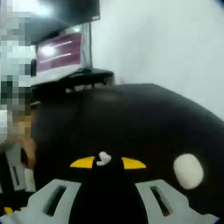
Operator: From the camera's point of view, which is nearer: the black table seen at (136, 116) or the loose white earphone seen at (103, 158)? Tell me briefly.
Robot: Should be the loose white earphone.
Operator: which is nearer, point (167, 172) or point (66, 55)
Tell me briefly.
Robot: Going with point (167, 172).
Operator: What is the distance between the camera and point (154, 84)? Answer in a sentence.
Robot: It's 24.1 inches away.
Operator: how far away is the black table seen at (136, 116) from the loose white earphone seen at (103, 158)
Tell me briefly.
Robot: 6.1 inches or so.
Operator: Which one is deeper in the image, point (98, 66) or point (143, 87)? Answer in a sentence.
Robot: The farther one is point (98, 66).
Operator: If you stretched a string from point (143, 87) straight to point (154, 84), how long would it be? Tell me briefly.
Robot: approx 6.1 inches
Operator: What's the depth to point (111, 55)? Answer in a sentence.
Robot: I'd say 40.4 inches.
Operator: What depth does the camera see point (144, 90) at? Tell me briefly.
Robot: 18.8 inches from the camera.
